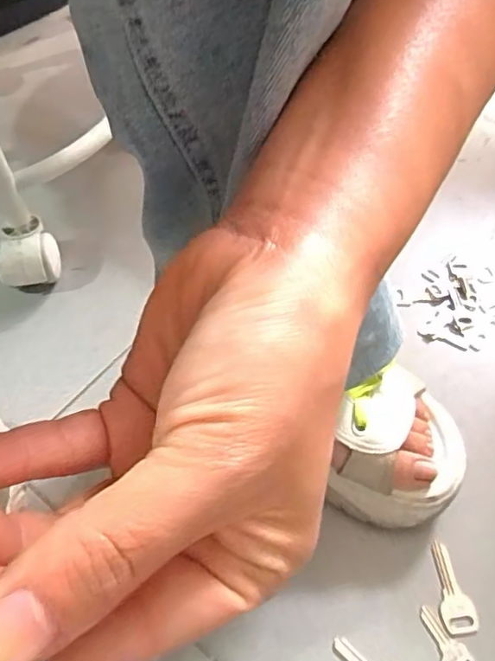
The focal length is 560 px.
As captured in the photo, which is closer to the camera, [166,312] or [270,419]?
[270,419]

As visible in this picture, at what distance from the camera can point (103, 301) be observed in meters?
0.494

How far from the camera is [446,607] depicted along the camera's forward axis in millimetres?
356

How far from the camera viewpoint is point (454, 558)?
37.0cm

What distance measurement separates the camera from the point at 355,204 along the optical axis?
13.7 centimetres

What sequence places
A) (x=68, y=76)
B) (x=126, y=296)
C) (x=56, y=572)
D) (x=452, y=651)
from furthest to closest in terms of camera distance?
1. (x=68, y=76)
2. (x=126, y=296)
3. (x=452, y=651)
4. (x=56, y=572)

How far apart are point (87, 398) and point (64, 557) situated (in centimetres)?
36.0

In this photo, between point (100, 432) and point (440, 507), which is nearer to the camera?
point (100, 432)

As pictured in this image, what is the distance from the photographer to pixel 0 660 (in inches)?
3.88

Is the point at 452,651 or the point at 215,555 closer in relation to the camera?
the point at 215,555

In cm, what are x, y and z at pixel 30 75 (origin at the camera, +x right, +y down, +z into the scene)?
(-27.7, -32.6, 70.5)

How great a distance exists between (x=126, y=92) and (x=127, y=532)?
0.160 metres

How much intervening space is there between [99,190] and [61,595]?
52.0cm

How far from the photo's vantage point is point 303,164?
14.6 centimetres

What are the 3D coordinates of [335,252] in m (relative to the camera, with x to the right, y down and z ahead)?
(0.021, -0.019, 0.131)

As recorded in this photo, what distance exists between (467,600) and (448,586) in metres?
0.013

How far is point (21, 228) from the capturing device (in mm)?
479

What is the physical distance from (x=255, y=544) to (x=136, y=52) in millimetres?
158

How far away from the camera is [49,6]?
39.9 centimetres

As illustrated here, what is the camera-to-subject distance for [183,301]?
14.6cm

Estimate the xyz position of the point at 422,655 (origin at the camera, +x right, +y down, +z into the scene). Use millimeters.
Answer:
(104, 191, 342)

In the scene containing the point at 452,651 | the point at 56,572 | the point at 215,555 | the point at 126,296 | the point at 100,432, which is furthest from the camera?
the point at 126,296

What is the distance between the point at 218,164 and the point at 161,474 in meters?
0.158
